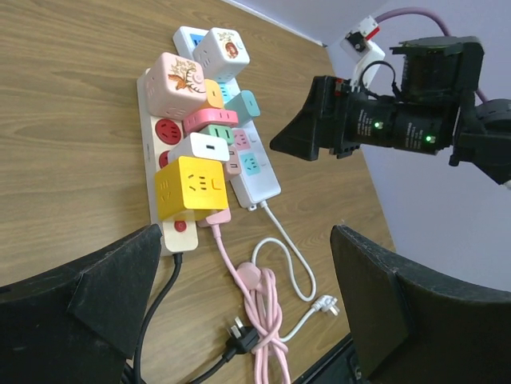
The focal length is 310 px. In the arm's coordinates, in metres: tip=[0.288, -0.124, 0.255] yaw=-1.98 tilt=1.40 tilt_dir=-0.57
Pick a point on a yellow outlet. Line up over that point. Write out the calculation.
Yellow outlet: at (190, 184)
Going straight down, the gripper lands at: (92, 292)
Offset right in the picture ≈ 0.051 m
Offset up in the picture ≈ 0.106 m
Picture right, in the arm's axes = (cos(yaw), sin(yaw)) = (cos(-1.98), sin(-1.98)) = (-0.398, -0.917)
Picture up, in the arm's axes = (-sin(yaw), cos(yaw)) = (0.917, -0.398)
Move = offset right * picture right + offset up * picture up = 0.051 * (-0.398, -0.917) + 0.106 * (0.917, -0.398) = (0.077, -0.089) m
Target = tip + move = (0.288, -0.124) + (0.077, -0.089) = (0.365, -0.213) m
Distance to move = sqrt(0.077^2 + (-0.089)^2) = 0.118 m
Lined up before the move (within 0.02 m)? 0.118 >= 0.02, so no
